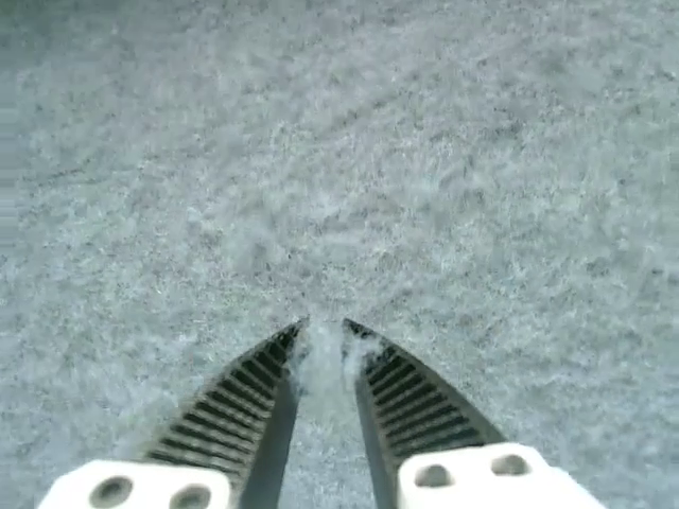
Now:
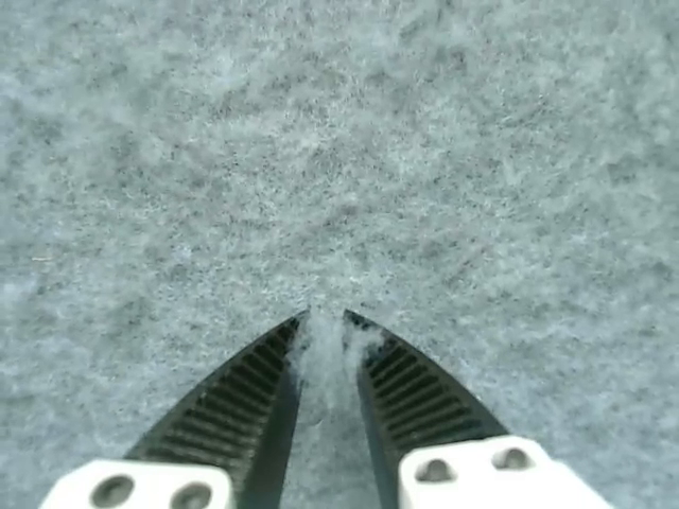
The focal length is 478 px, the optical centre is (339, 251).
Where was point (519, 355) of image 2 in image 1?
[531, 396]
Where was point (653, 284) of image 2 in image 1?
[628, 347]
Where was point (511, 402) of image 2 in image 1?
[529, 431]
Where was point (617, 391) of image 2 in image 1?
[608, 424]
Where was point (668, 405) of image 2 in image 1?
[649, 436]
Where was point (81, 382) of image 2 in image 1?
hidden
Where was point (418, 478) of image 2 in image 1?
on the gripper
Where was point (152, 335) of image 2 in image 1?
hidden
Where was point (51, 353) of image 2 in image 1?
hidden
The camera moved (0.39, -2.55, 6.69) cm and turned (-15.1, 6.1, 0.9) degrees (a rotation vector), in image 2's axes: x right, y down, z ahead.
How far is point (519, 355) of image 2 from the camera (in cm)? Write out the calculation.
Match in image 1: (531, 396)
Lens distortion: small
Without the rotation = (531, 396) rotated by (15.1, -6.1, -0.9) degrees = (469, 261)
Parallax in y = 261 - 355 = -94 px
Pixels from centre = 261 - 251 = 10 px
Depth = (focal length × move down - pixels from centre × move ahead) / parallax = (478 × (-2.55) - 10 × 6.69) / (-94) = (-1218.9 - 66.9) / (-94) = -1285.8 / (-94) = 13.7 cm
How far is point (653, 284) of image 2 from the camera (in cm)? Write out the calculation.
Match in image 1: (628, 347)
Lens distortion: small
Without the rotation = (628, 347) rotated by (15.1, -6.1, -0.9) degrees = (559, 214)
Parallax in x = 559 - 653 = -94 px
Pixels from centre = 559 - 339 = 220 px
Depth = (focal length × move right - pixels from centre × move ahead) / parallax = (478 × 0.39 - 220 × 6.69) / (-94) = (186.42 - 1471.8) / (-94) = -1285.38 / (-94) = 13.7 cm
